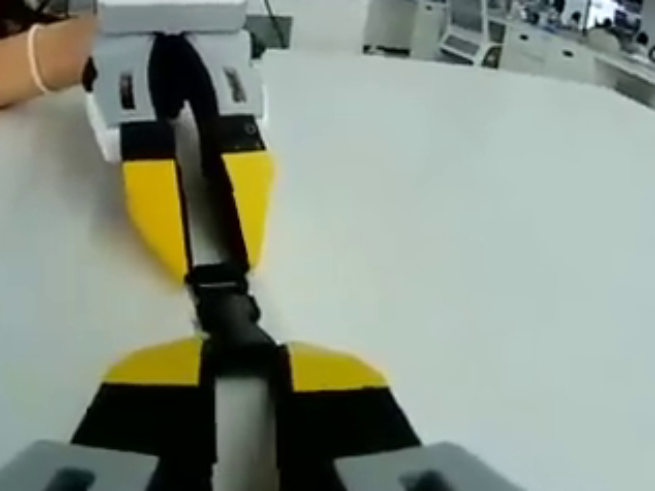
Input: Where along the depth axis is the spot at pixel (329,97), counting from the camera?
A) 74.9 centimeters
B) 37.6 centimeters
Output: B
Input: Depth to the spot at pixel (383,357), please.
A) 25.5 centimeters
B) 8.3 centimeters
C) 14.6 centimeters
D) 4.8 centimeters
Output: C
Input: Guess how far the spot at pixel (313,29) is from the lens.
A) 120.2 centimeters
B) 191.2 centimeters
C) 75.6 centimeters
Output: B
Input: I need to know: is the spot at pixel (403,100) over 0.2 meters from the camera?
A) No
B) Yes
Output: B
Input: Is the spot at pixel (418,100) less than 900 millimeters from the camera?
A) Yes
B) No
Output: A
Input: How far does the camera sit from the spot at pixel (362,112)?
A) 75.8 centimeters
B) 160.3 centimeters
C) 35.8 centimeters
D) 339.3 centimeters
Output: C
